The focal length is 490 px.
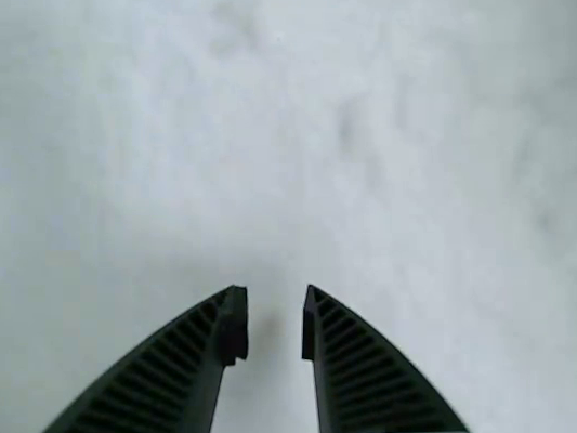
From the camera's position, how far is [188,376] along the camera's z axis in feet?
0.32

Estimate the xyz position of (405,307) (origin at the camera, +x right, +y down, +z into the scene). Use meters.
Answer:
(0.035, 0.027, 0.146)

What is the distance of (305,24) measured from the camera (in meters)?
0.16

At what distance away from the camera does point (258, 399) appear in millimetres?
149

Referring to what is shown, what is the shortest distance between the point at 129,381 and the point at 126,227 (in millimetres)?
73

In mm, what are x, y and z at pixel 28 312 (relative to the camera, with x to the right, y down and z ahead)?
(-85, 31, 157)

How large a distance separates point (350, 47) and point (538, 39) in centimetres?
5.4

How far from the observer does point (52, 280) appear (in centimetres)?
15.7

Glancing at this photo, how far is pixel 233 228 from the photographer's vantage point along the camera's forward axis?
0.505 feet

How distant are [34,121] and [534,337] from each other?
0.17 m

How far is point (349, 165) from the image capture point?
151mm

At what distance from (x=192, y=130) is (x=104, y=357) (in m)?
0.08

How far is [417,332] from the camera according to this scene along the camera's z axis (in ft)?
0.48

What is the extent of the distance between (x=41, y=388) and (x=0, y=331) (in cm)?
2.3

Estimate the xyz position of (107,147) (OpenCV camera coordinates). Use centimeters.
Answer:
(-5.9, -2.3, 15.9)

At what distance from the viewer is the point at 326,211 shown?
0.15 metres

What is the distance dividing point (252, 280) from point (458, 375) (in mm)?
67

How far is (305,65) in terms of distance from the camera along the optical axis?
0.15m
